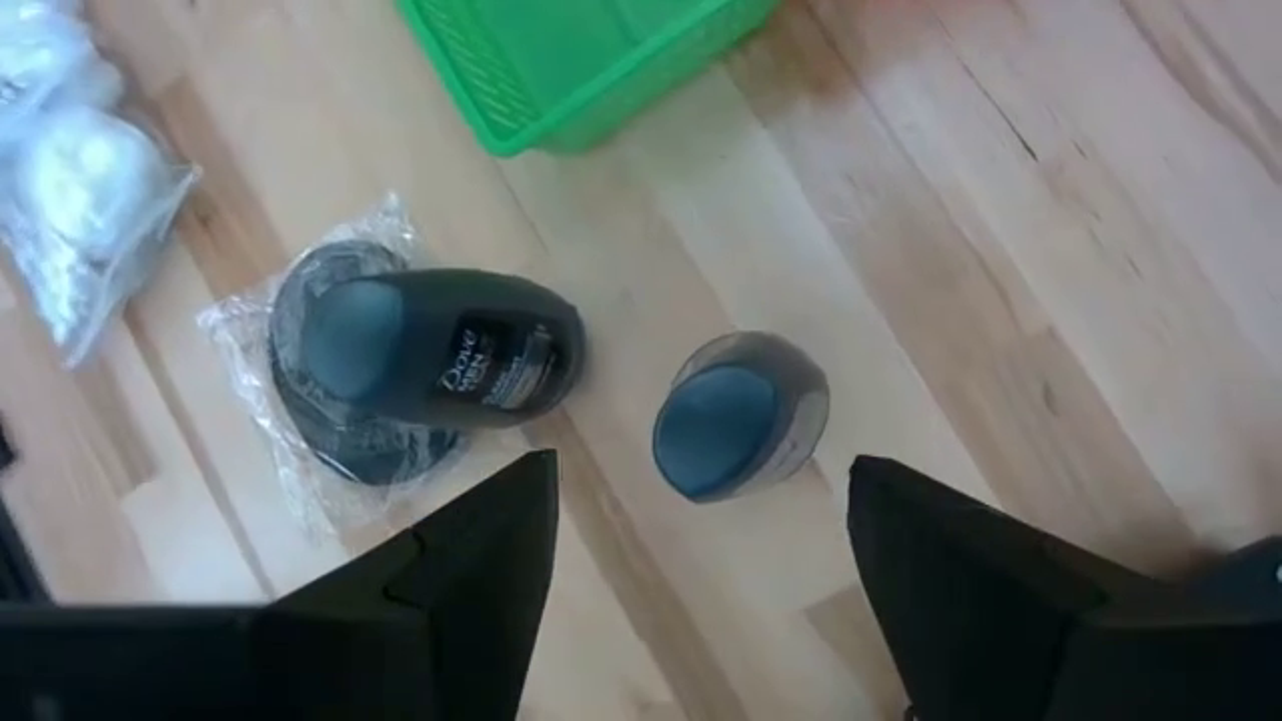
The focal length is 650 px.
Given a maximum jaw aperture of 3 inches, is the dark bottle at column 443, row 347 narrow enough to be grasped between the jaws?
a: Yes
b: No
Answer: a
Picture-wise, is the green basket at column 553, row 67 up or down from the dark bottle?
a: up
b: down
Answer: a
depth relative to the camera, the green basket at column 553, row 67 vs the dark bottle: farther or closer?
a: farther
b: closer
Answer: a
